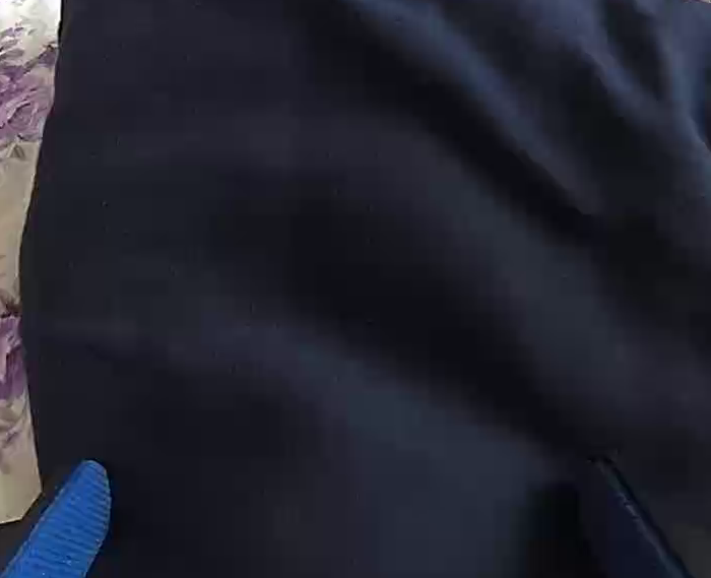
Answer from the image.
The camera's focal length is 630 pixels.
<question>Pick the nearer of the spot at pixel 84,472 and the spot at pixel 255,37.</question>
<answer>spot at pixel 84,472</answer>
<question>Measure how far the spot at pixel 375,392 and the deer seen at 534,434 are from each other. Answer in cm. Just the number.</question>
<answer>not in frame</answer>
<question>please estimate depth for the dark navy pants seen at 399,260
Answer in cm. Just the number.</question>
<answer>11.5</answer>
